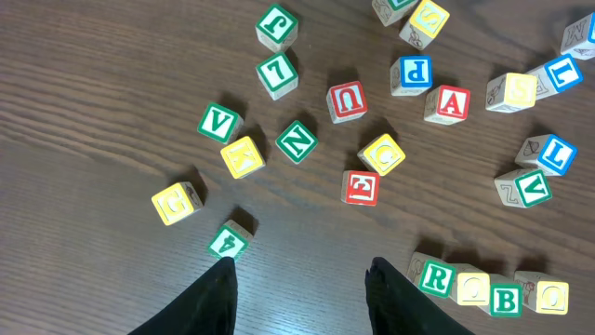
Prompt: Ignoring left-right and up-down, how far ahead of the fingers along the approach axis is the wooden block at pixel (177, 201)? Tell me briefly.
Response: Estimated 6.4 inches.

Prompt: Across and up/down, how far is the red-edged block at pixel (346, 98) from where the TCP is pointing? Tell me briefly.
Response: 1.7 inches right and 0.3 inches up, roughly.

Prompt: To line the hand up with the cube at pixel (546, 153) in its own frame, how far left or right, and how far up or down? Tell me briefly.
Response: Go 9.2 inches right and 1.6 inches down.

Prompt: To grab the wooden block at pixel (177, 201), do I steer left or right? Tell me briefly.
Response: That's left.

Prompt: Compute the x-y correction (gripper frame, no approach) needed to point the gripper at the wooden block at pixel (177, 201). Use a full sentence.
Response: It's 4.4 inches left and 3.0 inches down in the gripper's frame.

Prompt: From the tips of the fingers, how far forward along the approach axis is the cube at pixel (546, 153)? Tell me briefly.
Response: Close to 7.5 inches.

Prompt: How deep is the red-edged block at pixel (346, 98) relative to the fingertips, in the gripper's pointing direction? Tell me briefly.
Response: Looks like 8.3 inches.

